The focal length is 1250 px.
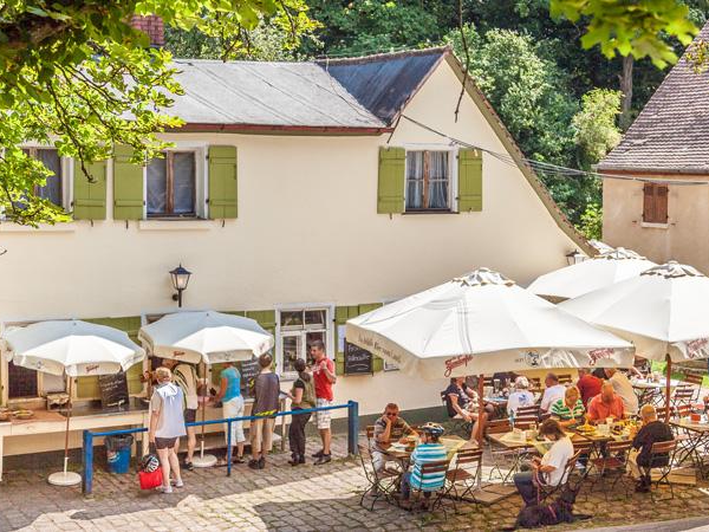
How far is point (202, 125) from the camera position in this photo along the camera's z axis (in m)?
18.1

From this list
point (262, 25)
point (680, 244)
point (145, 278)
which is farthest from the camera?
point (262, 25)

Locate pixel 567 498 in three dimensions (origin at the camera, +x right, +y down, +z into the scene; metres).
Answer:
(2.43, 2.65, 14.24)

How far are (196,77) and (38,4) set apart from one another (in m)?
13.4

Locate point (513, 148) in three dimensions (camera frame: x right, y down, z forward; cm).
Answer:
(269, -199, 2114)

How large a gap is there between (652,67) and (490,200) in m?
23.0

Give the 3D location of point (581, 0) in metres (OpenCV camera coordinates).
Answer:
(0.76, -0.89, 4.19)

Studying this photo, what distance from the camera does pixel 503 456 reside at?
1786cm

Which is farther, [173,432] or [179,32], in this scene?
[179,32]

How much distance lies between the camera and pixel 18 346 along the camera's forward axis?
16.3m

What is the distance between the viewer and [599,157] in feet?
119

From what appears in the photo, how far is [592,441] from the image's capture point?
15.1 meters

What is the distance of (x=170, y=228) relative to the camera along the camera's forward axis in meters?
18.4

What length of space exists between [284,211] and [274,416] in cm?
377

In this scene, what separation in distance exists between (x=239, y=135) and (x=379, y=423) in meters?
5.67

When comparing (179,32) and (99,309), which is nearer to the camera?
(99,309)

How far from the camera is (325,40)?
41.5 metres

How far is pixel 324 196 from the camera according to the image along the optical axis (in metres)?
19.6

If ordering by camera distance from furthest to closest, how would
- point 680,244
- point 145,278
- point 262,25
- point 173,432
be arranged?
point 262,25, point 680,244, point 145,278, point 173,432

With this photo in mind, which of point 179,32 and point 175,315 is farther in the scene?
point 179,32

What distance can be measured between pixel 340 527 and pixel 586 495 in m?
3.26

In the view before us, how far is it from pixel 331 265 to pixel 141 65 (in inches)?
338

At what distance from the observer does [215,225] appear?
61.7 feet
